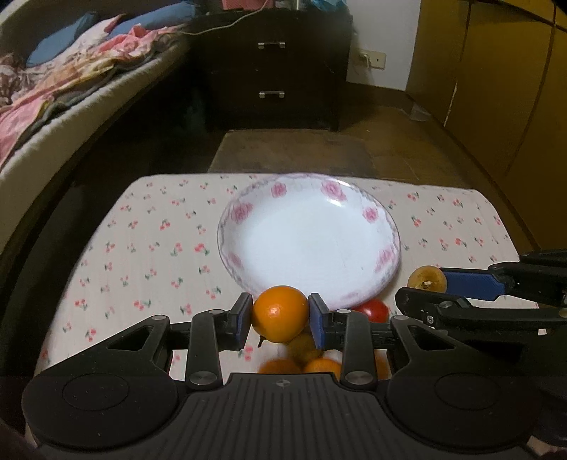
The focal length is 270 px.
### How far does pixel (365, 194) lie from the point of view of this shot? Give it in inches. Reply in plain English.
11.9 in from the camera.

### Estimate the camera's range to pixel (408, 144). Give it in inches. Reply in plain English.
I'd say 39.4 in.

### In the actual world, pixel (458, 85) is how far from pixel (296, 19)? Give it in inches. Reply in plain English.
Just about 26.3 in.

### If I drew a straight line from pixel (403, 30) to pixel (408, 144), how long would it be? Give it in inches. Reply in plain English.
It comes to 25.9 in.

